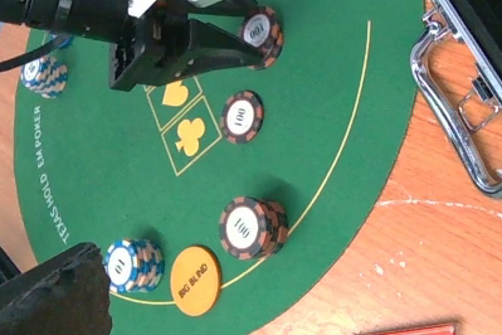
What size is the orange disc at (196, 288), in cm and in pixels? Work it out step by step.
Physical size: about 4.9 cm
Edges: (196, 246), (196, 315)
Size in pixels = 315 - 246 = 69 px
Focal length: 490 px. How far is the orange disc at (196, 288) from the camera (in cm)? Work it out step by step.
Distance from the camera = focal length * physical size / size in pixels = 490 * 4.9 / 69 = 34.8 cm
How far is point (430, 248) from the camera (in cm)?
28.1
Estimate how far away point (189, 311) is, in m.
0.360
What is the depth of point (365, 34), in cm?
33.1
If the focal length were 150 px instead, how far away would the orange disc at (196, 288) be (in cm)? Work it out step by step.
Distance from the camera = focal length * physical size / size in pixels = 150 * 4.9 / 69 = 10.7 cm
